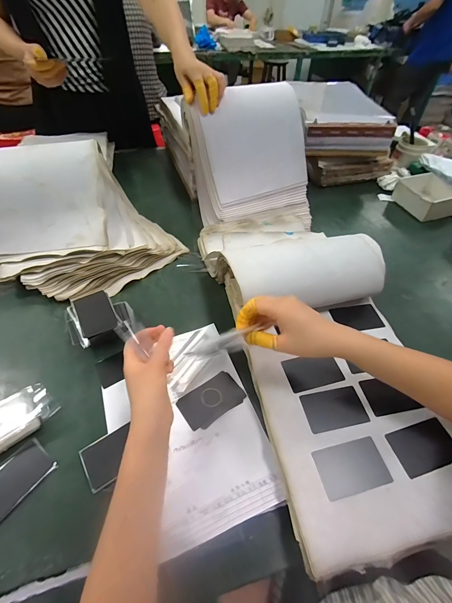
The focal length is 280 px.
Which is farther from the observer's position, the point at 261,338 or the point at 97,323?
the point at 97,323

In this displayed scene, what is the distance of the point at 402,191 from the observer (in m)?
0.78

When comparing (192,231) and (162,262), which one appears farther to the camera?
(192,231)

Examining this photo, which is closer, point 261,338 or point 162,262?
point 261,338

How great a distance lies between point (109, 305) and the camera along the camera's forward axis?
487mm

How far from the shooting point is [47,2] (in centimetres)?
77.7

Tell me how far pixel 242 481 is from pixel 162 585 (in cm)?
80.8

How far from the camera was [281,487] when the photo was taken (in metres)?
0.36

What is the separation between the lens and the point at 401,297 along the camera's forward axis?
1.887 feet

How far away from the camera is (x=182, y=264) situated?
2.065ft

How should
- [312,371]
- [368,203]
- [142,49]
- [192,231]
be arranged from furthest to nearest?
[142,49] → [368,203] → [192,231] → [312,371]

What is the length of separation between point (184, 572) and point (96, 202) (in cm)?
109.9

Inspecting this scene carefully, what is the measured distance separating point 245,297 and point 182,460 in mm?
242

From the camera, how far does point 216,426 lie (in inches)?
16.20

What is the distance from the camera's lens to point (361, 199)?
853 millimetres

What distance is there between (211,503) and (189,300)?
345 mm

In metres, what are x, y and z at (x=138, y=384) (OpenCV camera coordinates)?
(-0.103, 0.098, 0.330)

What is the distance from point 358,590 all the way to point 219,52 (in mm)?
2838

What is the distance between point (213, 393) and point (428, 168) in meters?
0.90

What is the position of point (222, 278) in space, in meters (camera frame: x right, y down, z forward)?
(-0.007, -0.045, 0.574)

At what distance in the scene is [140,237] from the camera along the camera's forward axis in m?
0.66

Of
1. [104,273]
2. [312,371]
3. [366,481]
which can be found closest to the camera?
[366,481]

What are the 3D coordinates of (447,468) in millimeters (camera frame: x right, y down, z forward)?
(274, 207, 335)
